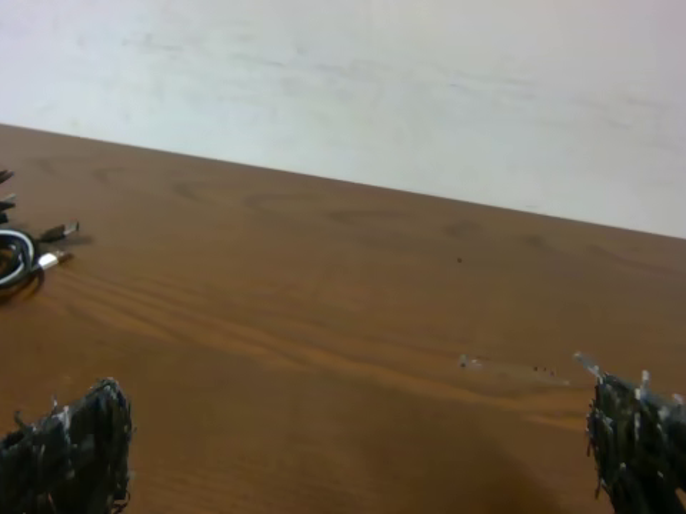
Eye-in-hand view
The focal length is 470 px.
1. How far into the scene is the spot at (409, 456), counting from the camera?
Approx. 11.0 inches.
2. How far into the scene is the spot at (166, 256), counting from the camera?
Approx. 17.3 inches.
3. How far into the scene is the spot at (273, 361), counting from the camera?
Approx. 13.2 inches.
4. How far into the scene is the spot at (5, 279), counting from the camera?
Approx. 14.4 inches.
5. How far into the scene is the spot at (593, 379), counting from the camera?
Approx. 13.7 inches.
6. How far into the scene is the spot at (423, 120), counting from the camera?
Approx. 21.9 inches.
